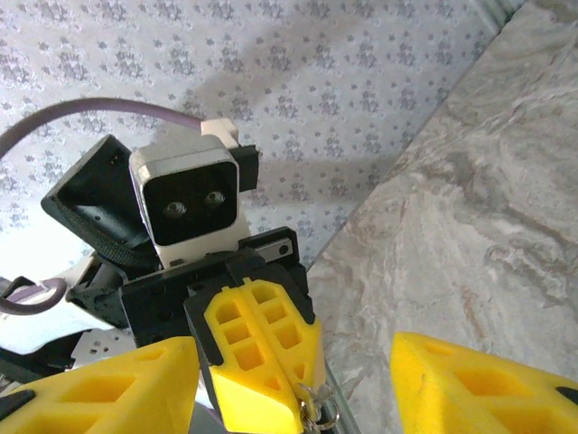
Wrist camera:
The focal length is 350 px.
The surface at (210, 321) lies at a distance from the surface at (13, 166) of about 64.4 centimetres.
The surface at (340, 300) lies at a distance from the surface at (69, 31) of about 62.5 centimetres.
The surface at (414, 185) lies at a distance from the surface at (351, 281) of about 20.0 centimetres.
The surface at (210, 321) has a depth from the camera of 15.2 centimetres.
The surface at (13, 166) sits 60.1 centimetres from the camera.
